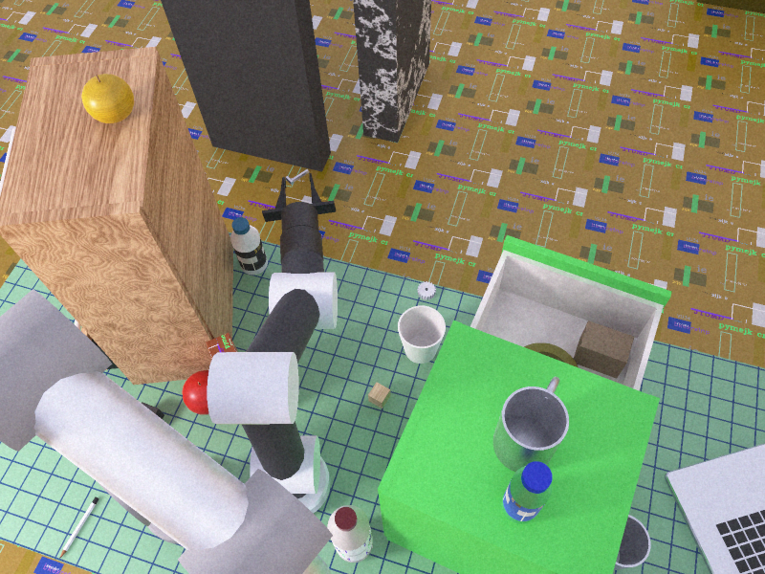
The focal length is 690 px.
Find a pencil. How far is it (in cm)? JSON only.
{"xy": [79, 526], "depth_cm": 110.8}
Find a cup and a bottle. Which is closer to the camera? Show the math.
Cup: at (421, 333), depth ≈ 125.8 cm
Bottle: at (527, 493), depth ≈ 72.6 cm
Compare the depths: 72.6 < 125.8
Closer to the camera: bottle
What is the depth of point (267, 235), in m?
2.195
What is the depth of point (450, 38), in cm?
263.0
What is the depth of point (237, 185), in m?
2.303
